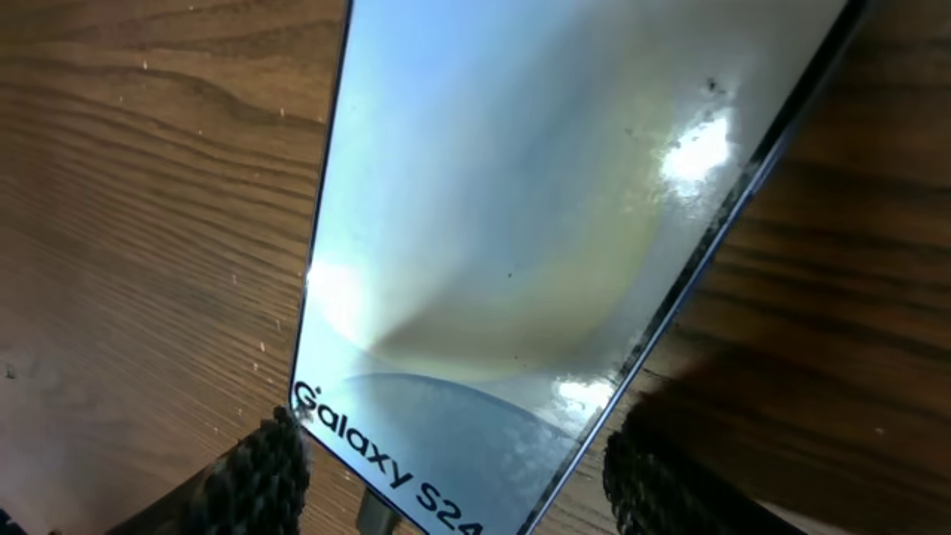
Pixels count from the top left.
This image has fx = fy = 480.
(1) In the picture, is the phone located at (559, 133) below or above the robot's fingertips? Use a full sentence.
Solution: In the picture, the phone located at (559, 133) is above the robot's fingertips.
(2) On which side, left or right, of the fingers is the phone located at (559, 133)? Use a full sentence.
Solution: Measured against the claw, the phone located at (559, 133) lies right.
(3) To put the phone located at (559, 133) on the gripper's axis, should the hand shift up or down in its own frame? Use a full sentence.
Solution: In the gripper frame, pointing straight at the phone located at (559, 133) requires the gripper to move up.
